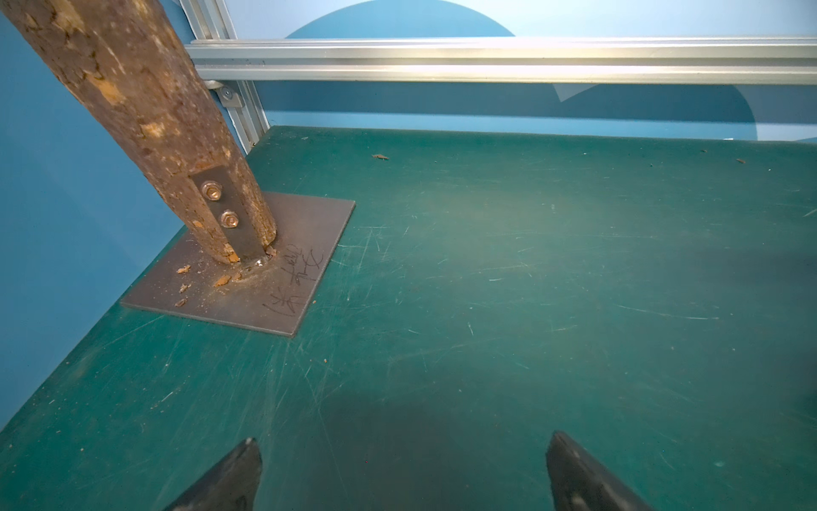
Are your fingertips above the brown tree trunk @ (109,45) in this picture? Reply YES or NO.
NO

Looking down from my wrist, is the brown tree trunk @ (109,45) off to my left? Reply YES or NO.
YES

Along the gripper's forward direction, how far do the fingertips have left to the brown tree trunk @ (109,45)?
0.085 m

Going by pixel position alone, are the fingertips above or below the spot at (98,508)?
above

